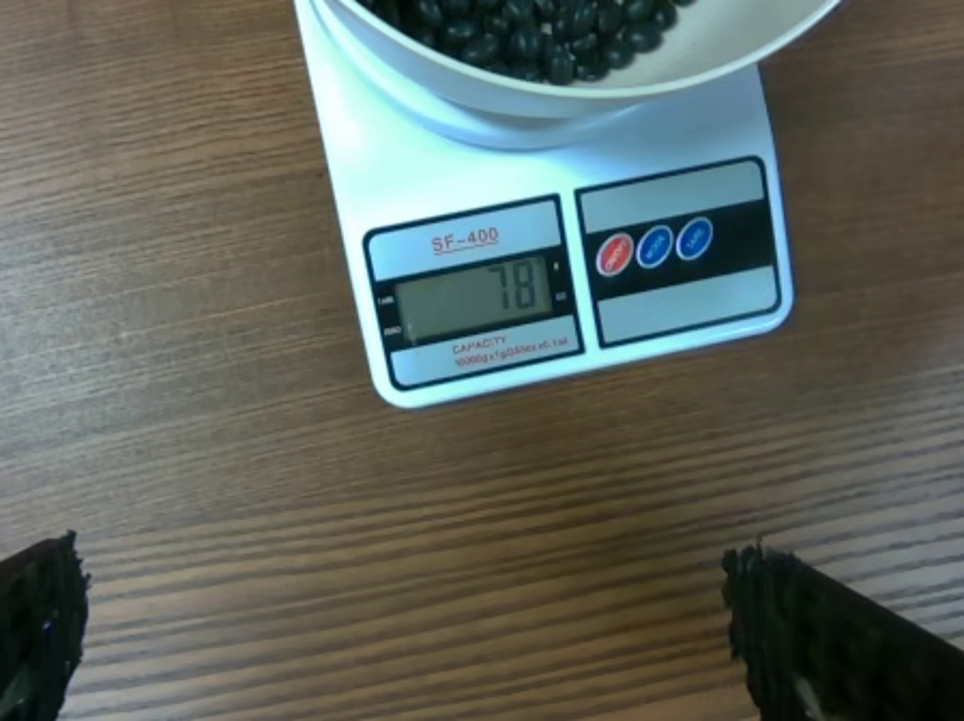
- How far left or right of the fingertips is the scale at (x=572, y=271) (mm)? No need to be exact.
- right by 50 millimetres
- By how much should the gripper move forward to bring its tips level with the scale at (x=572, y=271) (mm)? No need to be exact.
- approximately 153 millimetres
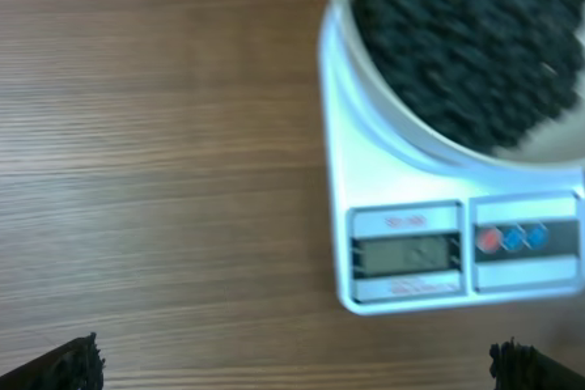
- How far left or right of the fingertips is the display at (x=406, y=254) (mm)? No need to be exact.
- right by 57 millimetres
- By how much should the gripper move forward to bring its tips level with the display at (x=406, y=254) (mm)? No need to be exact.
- approximately 140 millimetres
